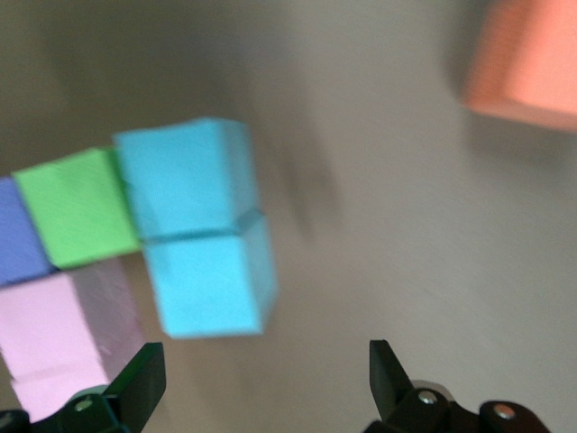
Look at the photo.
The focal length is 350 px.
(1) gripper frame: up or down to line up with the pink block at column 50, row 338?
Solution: down
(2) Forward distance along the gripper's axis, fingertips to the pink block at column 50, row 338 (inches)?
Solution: 2.2 in
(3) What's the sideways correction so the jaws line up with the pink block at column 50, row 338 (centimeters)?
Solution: left: 14.3 cm
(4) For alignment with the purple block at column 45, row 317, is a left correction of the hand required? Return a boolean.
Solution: true
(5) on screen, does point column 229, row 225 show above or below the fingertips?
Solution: above
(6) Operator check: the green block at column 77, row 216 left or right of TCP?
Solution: left
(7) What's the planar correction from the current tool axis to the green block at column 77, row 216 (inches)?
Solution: left: 4.5 in / up: 2.2 in
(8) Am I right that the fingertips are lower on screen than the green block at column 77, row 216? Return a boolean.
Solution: true
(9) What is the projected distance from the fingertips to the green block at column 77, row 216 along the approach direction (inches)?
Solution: 1.8 in
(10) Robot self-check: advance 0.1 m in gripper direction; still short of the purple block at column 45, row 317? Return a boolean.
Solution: false
